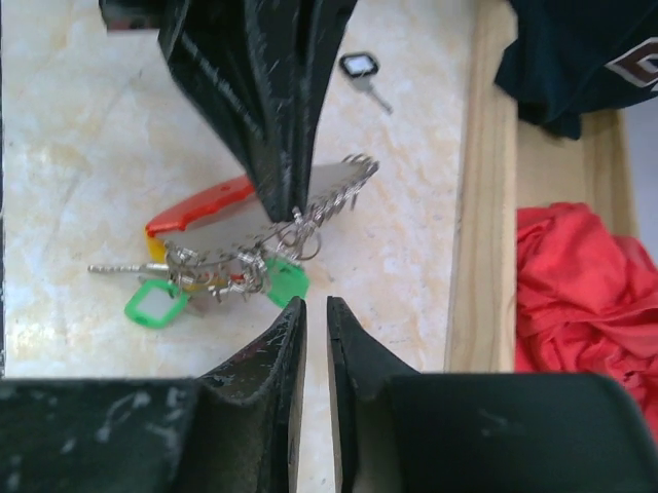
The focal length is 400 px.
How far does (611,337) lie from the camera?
319 mm

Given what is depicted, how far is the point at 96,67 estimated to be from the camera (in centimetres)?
24.3

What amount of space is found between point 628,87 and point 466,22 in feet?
0.636

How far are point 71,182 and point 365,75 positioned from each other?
25.5cm

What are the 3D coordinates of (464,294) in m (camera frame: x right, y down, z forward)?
(0.113, 0.037, 0.335)

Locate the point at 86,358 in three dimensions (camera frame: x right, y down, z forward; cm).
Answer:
(-12.3, 5.6, 20.3)

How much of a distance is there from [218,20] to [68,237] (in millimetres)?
145

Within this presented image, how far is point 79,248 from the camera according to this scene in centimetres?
21.4

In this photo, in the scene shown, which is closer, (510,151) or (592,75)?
(510,151)

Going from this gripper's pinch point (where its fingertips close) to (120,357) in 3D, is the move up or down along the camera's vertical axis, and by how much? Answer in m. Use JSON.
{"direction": "down", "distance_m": 0.037}

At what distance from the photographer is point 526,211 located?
39.2cm

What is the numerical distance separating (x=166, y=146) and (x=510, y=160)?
0.283 m

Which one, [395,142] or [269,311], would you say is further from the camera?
[395,142]

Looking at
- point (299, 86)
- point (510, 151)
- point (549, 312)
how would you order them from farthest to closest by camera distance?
point (510, 151)
point (549, 312)
point (299, 86)

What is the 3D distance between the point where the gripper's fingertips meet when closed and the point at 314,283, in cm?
13.4

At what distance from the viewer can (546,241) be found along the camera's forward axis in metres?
0.332

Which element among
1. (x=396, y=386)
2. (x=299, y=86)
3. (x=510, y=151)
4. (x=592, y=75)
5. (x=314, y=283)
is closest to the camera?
(x=396, y=386)

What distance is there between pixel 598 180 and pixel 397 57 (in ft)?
1.045

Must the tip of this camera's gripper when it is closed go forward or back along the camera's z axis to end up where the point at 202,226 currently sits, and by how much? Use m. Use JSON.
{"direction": "forward", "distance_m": 0.048}

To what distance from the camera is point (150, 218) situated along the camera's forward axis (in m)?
0.237

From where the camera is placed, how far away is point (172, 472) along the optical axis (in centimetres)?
3.0

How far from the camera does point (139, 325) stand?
0.719 feet

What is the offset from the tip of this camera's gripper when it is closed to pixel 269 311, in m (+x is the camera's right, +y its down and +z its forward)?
(-0.034, 0.020, 0.111)

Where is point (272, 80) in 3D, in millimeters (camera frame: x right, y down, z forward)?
(-18, -54, 129)

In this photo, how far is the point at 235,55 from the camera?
0.142 m

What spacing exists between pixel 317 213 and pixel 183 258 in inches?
2.63

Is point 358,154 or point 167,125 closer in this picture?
point 167,125
